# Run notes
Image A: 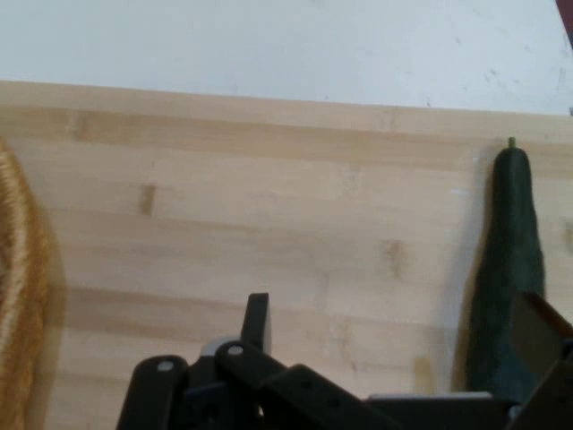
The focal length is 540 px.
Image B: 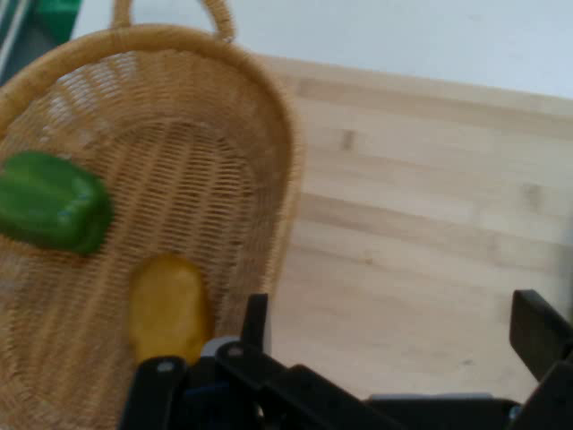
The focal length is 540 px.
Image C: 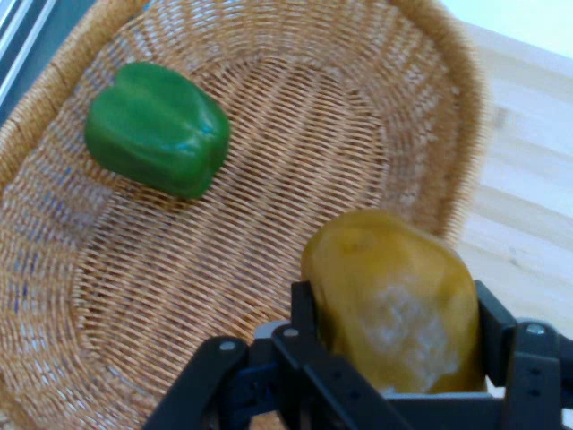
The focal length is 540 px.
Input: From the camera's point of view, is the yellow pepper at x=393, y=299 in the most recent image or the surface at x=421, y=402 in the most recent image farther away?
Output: The yellow pepper at x=393, y=299 in the most recent image is more distant.
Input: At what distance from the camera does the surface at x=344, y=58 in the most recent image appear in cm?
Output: Maybe 40.8 cm.
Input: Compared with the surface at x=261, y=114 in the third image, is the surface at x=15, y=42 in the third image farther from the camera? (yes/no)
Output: yes
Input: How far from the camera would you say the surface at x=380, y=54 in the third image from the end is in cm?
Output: Roughly 36.3 cm.
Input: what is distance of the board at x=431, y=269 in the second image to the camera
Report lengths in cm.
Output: 40.7 cm from the camera.
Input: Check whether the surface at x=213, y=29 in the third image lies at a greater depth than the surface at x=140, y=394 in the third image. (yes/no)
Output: yes
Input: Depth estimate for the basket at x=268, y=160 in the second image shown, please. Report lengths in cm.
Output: It's roughly 44.1 cm from the lens.
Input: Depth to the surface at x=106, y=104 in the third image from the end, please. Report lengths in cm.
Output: Roughly 36.2 cm from the viewpoint.
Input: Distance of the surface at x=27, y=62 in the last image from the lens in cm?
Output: About 45.5 cm.
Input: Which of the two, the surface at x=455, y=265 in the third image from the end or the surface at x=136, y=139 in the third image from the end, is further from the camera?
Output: That would be the surface at x=136, y=139 in the third image from the end.
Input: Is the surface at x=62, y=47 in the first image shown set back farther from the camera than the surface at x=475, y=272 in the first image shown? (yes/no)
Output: yes
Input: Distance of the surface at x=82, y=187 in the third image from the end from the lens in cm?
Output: Approximately 33.9 cm.
